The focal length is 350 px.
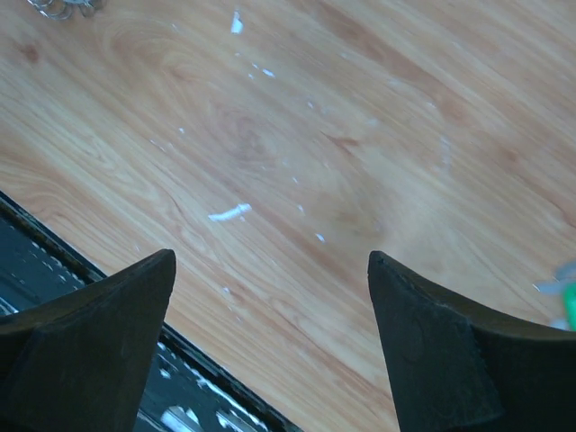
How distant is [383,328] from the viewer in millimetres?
126

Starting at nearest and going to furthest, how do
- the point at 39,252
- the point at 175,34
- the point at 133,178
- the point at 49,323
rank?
1. the point at 49,323
2. the point at 175,34
3. the point at 133,178
4. the point at 39,252

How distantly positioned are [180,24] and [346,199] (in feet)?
0.587

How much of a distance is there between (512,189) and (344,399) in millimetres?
199

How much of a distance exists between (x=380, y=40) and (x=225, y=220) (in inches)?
6.68

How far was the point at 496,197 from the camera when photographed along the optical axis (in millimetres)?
238

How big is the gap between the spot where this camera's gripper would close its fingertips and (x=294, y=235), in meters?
0.116

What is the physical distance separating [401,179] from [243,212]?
0.389 ft

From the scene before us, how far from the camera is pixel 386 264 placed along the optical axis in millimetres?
125

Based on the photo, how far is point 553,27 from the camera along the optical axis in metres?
0.220

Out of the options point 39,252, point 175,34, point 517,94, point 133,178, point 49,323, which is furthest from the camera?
point 39,252

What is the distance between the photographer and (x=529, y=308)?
0.797 feet

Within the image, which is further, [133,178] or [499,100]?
[133,178]

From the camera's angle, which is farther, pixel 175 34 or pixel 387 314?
pixel 175 34

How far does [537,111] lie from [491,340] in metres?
0.228

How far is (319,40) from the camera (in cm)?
24.4

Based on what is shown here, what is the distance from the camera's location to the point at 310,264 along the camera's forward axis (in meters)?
0.265

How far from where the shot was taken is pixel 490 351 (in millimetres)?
62

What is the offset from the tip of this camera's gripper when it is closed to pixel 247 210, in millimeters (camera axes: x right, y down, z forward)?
(-23, -22, 118)

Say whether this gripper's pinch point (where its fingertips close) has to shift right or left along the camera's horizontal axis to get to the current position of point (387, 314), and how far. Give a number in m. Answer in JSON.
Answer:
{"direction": "right", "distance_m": 0.042}

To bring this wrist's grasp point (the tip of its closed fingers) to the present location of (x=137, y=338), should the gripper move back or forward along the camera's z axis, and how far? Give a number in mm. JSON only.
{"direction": "back", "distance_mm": 38}

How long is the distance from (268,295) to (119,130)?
177 millimetres

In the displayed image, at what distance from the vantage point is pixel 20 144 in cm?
29.3

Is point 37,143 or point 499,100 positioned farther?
point 37,143

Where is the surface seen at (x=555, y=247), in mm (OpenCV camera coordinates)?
(184, 23, 236)

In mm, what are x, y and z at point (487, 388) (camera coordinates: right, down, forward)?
(37, 32, 63)

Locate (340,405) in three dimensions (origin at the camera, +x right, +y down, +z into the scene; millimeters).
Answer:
(44, 152, 275)
